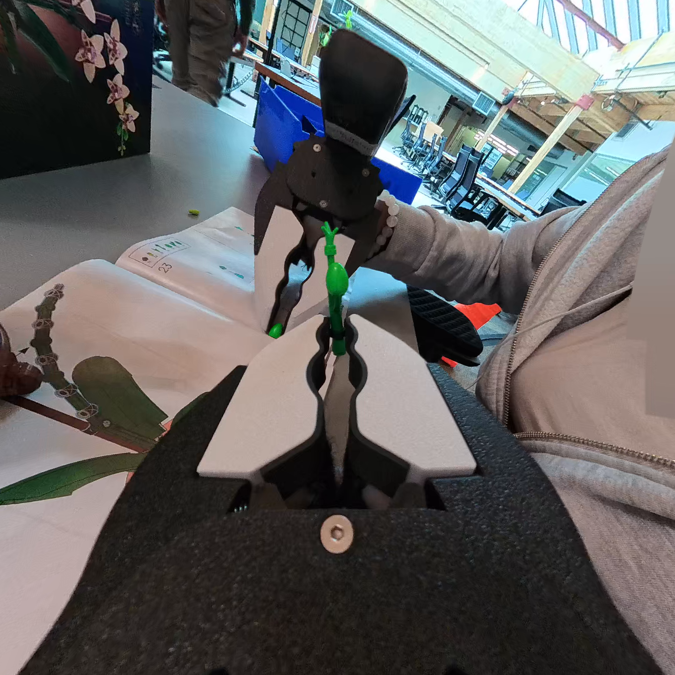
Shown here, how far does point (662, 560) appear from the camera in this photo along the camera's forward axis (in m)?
0.144

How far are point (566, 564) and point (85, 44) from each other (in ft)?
1.365

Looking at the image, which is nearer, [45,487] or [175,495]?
[175,495]

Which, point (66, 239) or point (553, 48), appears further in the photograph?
point (553, 48)

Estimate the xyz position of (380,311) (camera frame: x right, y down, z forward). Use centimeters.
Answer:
(4.9, -2.9, 32.3)

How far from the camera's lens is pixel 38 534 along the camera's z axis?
10.1 centimetres

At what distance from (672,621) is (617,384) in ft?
0.410

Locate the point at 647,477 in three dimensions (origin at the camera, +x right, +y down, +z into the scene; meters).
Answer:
(0.169, 0.076, 0.154)

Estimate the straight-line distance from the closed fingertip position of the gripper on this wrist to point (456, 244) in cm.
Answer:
23.2

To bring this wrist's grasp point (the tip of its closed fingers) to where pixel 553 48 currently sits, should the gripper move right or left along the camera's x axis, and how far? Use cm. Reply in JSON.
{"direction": "right", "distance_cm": 341.6}

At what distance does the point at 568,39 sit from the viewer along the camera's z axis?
14.736ft

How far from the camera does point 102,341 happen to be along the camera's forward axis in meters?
0.158

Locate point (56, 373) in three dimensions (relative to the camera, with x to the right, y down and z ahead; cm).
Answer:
(-13.9, 1.8, 14.0)

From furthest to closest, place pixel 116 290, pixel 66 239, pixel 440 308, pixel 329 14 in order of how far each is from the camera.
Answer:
pixel 329 14
pixel 440 308
pixel 66 239
pixel 116 290

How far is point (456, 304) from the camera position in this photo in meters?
1.485

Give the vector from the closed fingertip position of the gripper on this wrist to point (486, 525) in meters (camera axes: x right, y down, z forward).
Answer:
(0.028, 0.045, -0.090)

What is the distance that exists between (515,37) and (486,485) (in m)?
7.015

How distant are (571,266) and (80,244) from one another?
0.381 m

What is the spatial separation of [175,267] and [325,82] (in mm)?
163

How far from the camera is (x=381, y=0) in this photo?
480.6 cm

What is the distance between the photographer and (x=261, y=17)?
15.440 ft

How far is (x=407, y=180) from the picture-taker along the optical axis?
551 mm

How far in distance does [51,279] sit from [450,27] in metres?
7.013

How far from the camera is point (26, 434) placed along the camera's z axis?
0.119 metres

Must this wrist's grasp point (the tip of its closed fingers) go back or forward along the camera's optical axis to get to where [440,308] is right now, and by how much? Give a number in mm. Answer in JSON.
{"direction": "forward", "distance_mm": 360}

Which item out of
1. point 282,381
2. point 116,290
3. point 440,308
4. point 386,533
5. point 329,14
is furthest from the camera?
point 329,14

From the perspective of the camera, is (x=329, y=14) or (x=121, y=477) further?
(x=329, y=14)
